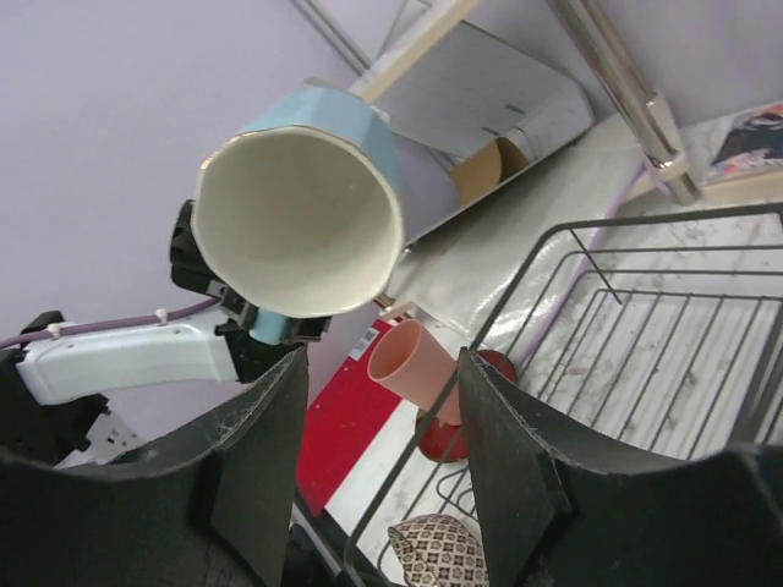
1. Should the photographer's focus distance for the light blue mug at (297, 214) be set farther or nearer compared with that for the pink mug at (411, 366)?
nearer
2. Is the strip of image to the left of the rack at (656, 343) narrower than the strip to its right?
no
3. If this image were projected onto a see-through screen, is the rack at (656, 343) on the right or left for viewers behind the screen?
left
